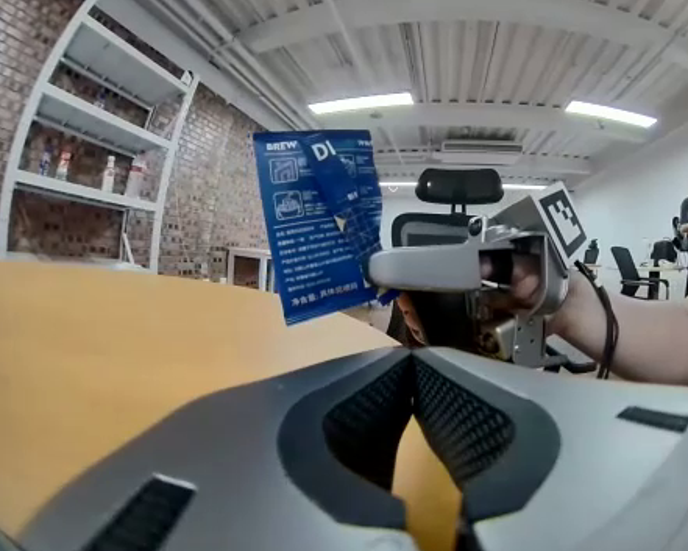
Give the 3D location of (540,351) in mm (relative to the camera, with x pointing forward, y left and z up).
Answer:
(146, -149, -69)

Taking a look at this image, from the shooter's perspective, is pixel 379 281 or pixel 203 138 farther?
pixel 203 138

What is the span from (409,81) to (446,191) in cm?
231.2

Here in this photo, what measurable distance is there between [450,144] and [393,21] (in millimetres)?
2504

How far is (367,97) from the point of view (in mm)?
1821

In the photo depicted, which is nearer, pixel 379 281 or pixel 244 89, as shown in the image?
pixel 379 281

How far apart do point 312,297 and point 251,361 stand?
16.2cm

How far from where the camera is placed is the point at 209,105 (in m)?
1.89

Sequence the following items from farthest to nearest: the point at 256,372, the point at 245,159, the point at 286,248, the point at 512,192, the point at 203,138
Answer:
the point at 512,192
the point at 245,159
the point at 203,138
the point at 256,372
the point at 286,248

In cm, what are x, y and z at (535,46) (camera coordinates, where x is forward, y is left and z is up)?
(103.3, -164.8, 205.8)

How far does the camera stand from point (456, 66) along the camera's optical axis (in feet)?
5.49

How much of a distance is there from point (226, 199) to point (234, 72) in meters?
1.29

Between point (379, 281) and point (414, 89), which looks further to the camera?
point (414, 89)

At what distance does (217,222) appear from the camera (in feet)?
7.69

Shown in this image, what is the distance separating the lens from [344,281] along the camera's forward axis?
14.6 centimetres

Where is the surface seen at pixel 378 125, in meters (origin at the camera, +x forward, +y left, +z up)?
(2.833, -0.403, 2.065)

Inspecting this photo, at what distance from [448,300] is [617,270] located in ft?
14.92

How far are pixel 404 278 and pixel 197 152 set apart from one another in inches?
101.32

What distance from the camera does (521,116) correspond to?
1.93 metres

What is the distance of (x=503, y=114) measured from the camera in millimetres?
2031

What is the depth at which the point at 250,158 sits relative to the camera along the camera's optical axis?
2521mm

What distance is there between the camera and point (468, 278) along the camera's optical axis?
13.4 cm

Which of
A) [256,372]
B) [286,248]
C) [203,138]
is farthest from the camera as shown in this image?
[203,138]
